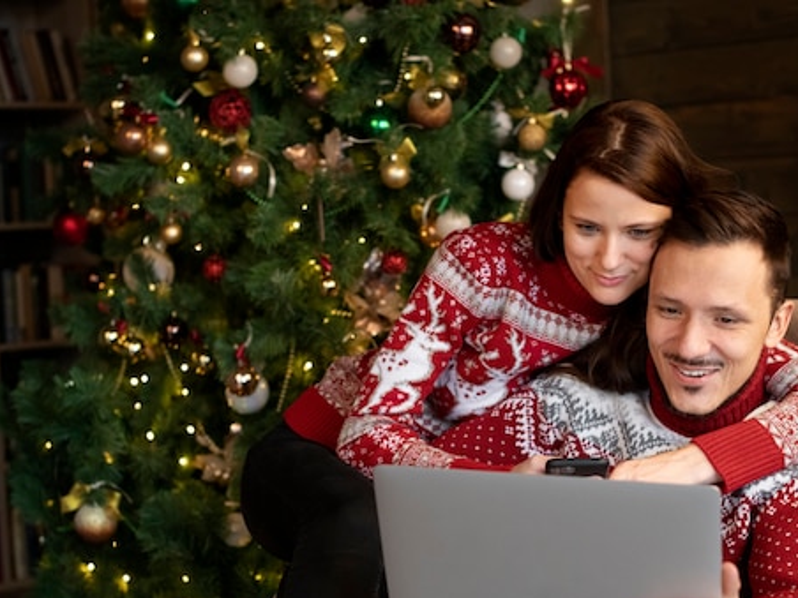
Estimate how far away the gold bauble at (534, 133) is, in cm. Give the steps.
Edges: (532, 118), (532, 152)
Actual size ~ 6.7 cm
Apparent size = 152 - 118 = 34 px
Focal length ~ 1450 px
Distance from the camera = focal length * actual size / apparent size = 1450 * 6.7 / 34 = 285.7 cm
